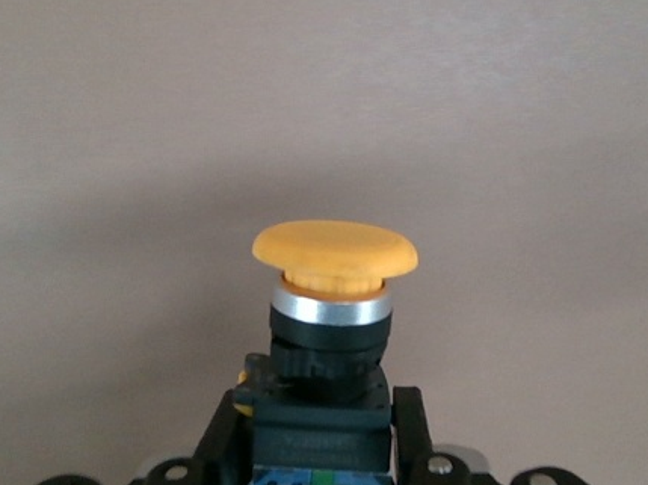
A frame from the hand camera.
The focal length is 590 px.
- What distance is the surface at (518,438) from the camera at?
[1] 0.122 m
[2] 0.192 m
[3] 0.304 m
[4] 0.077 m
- 3
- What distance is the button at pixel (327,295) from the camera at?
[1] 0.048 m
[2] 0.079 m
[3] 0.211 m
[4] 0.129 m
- 4
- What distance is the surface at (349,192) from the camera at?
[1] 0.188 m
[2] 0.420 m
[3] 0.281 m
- 3
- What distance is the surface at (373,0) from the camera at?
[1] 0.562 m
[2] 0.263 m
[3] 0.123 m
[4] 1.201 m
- 2
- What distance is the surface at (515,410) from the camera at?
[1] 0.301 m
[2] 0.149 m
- 1
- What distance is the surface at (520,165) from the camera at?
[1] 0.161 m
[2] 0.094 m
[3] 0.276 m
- 3
